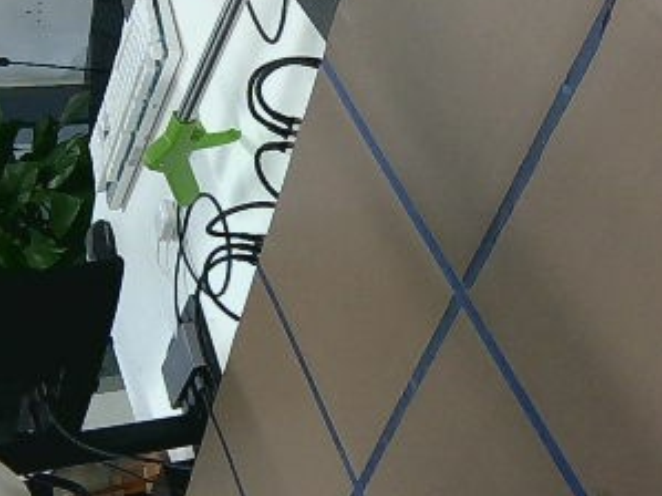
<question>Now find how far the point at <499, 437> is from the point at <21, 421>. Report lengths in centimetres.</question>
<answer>83.3 cm</answer>
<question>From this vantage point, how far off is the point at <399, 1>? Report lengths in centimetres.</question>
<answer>68.2 cm</answer>
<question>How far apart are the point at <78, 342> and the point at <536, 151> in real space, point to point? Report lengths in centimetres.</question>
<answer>78.8 cm</answer>
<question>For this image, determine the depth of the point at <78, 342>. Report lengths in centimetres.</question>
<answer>122.5 cm</answer>
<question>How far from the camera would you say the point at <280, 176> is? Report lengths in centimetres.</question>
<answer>98.5 cm</answer>
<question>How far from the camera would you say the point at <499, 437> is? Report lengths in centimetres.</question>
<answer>64.1 cm</answer>
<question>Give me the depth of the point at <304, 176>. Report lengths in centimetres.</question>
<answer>84.9 cm</answer>
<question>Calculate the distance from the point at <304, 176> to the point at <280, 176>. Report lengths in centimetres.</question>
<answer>13.9 cm</answer>
